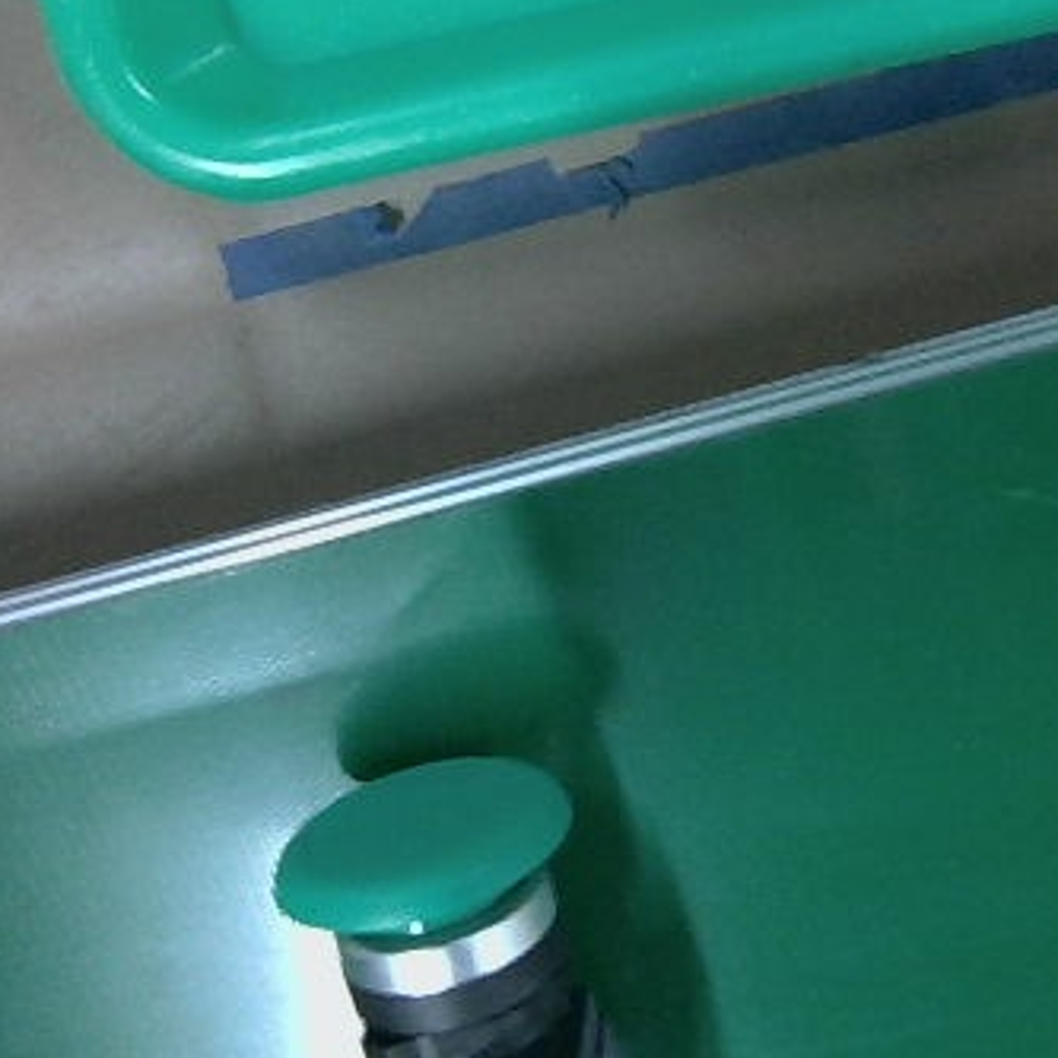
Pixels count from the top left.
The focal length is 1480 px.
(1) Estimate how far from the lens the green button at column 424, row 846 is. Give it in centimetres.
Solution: About 18.4 centimetres.
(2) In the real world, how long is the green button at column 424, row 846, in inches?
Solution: About 1.5 inches.
